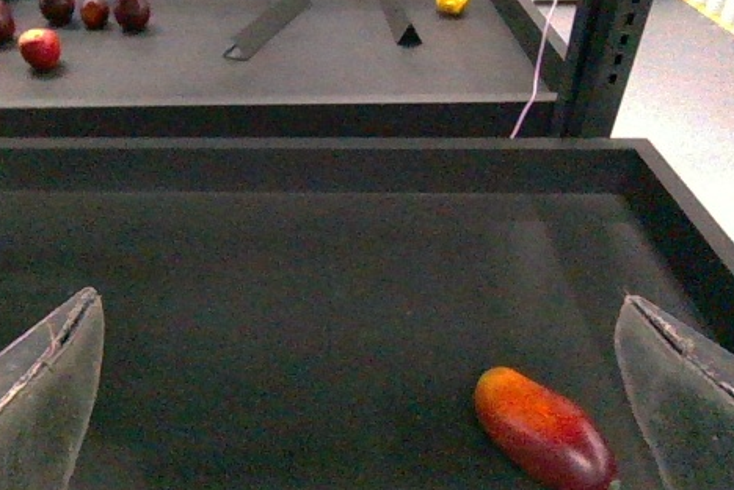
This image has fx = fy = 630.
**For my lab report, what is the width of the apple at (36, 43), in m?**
Approx. 0.072 m

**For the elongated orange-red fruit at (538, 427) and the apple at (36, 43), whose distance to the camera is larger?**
The apple

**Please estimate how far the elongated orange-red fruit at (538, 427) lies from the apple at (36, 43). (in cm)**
Approx. 105.5 cm

